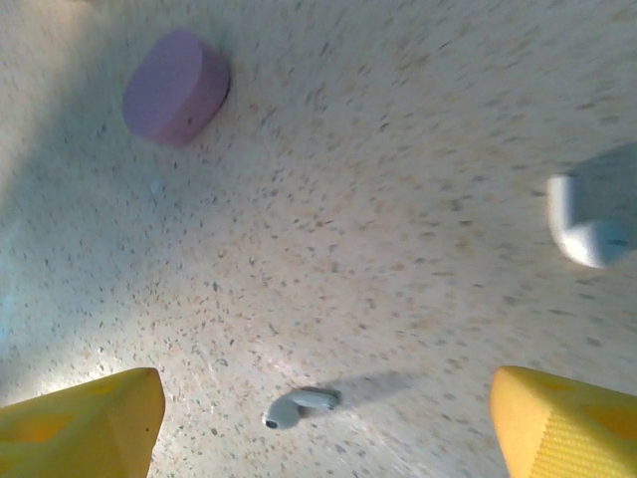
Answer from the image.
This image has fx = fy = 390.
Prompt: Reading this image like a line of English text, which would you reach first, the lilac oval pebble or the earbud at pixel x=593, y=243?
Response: the lilac oval pebble

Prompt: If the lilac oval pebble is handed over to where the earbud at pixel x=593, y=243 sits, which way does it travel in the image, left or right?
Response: right

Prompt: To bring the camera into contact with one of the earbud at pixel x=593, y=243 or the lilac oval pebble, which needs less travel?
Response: the earbud

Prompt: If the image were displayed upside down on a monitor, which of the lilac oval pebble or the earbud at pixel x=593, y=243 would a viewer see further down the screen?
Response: the lilac oval pebble

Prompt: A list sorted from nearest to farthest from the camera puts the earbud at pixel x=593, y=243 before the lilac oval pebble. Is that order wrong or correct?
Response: correct

